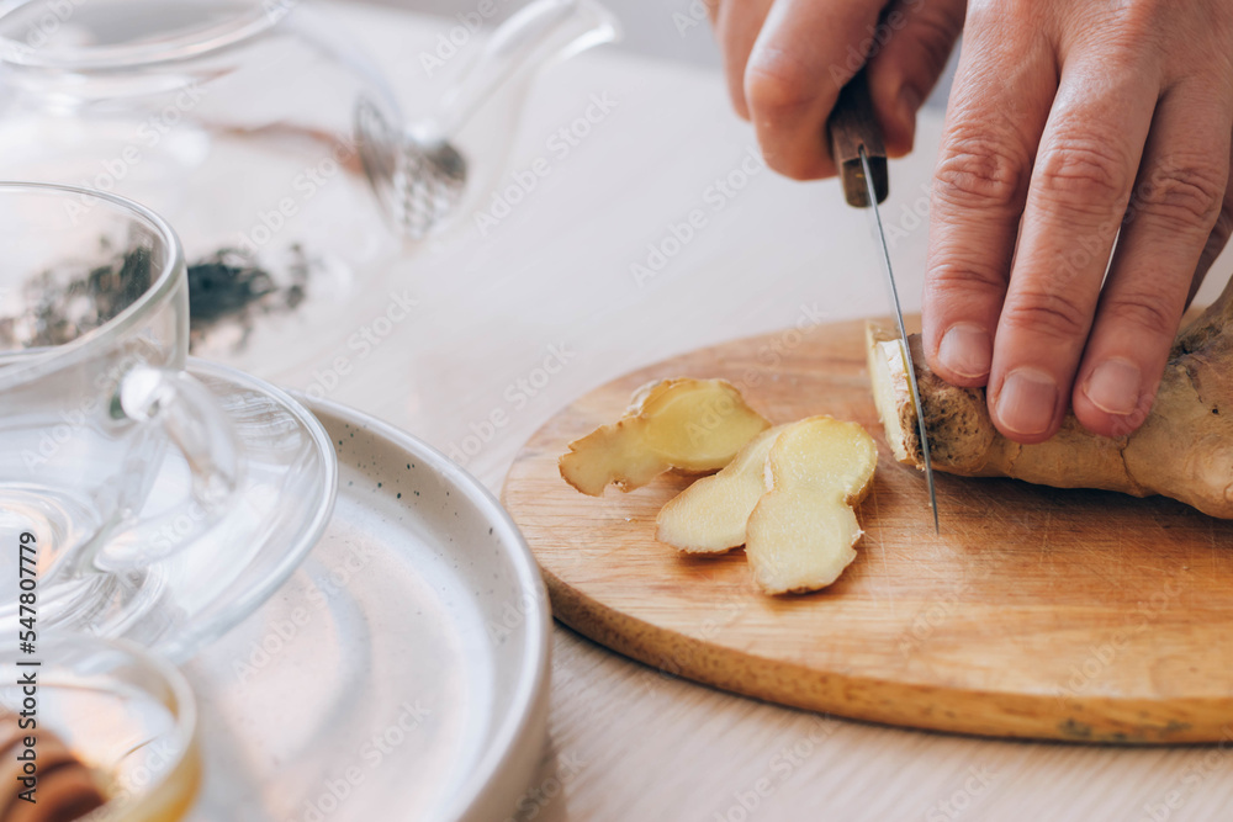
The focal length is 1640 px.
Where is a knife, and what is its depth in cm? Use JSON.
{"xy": [867, 195], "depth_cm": 44.0}
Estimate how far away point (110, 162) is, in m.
0.452
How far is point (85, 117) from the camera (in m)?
0.447
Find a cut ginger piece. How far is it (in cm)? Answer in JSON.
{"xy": [665, 435], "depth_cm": 39.8}
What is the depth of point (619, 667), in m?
0.357
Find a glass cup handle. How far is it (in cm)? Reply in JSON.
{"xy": [196, 450], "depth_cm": 31.8}
